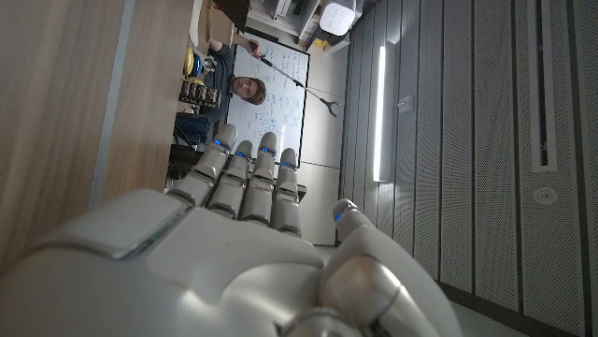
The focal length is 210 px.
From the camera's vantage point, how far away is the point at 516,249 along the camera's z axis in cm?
100.5

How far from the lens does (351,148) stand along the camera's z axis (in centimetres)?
237.0

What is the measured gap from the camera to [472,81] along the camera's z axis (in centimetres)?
129.7

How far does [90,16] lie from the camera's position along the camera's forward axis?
0.512 feet

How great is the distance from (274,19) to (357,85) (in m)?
1.143

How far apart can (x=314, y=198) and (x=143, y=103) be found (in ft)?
7.098

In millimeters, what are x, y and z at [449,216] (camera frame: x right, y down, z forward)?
(980, 252, 1310)

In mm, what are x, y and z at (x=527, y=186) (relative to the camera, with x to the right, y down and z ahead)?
(1125, 59, 1002)

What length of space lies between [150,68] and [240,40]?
1249 mm

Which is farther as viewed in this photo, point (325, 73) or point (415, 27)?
point (325, 73)

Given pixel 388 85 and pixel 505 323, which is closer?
pixel 505 323

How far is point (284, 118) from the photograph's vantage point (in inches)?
82.36

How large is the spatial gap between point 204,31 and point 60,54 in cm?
100.3

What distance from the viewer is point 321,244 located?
7.710ft

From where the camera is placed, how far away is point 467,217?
122.0cm

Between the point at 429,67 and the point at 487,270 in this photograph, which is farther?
the point at 429,67

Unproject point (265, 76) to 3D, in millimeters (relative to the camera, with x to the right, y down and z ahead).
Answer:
(-291, -895, 2064)

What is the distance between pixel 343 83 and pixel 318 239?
70.80 inches

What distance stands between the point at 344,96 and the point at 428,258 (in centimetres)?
190.8

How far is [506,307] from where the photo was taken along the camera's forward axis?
1009mm

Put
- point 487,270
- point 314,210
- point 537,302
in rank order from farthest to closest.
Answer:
point 314,210, point 487,270, point 537,302

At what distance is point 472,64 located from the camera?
131.1cm

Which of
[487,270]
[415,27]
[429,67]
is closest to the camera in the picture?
[487,270]
